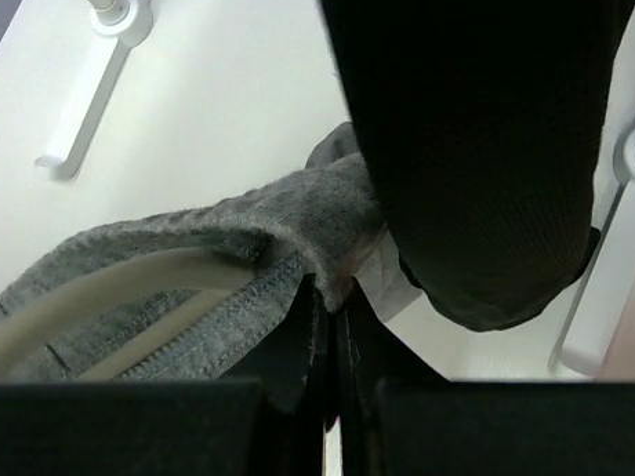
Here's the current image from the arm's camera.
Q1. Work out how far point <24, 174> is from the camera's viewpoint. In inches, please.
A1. 22.3 inches.

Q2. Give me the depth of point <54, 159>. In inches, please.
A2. 21.1 inches.

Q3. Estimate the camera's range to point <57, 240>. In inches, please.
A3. 21.1 inches.

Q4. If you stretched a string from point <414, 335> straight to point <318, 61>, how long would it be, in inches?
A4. 10.6 inches.

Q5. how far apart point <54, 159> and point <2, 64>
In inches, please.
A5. 6.8 inches.

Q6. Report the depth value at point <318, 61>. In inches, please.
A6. 20.1 inches.

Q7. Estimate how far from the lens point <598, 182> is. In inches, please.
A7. 16.4 inches.

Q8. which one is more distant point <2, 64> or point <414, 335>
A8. Point <2, 64>.

